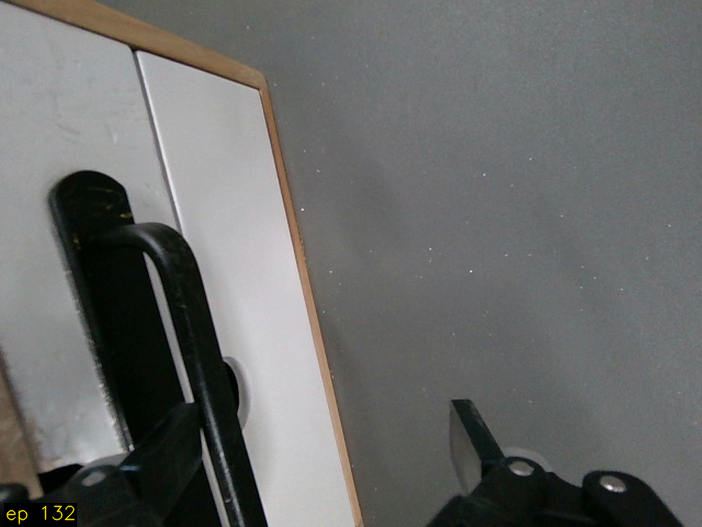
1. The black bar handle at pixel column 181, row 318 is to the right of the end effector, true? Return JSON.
{"value": false}
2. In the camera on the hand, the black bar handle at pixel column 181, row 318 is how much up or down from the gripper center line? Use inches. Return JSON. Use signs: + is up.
{"up_in": 1.9}
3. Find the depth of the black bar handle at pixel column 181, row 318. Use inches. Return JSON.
{"value_in": 5.4}
